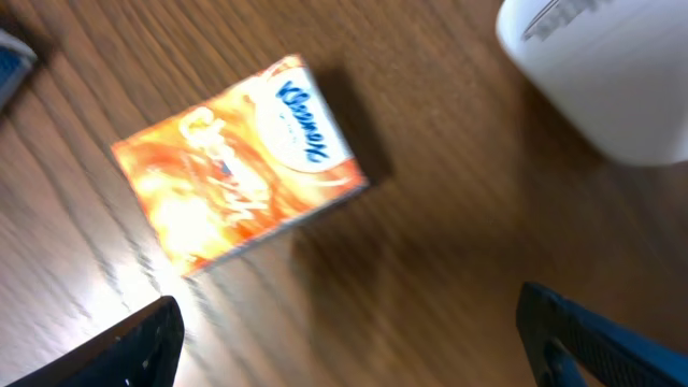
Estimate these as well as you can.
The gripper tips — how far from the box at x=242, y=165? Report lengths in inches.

Approximately 2.3 inches

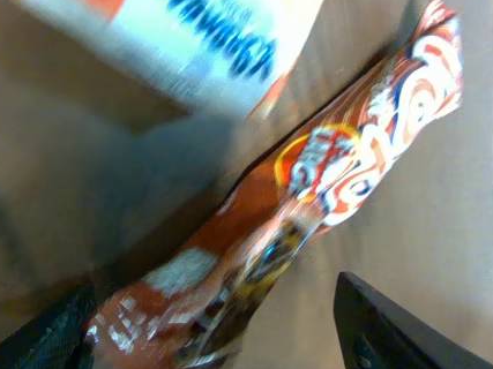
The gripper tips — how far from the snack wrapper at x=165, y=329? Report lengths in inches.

Approximately 0.4 inches

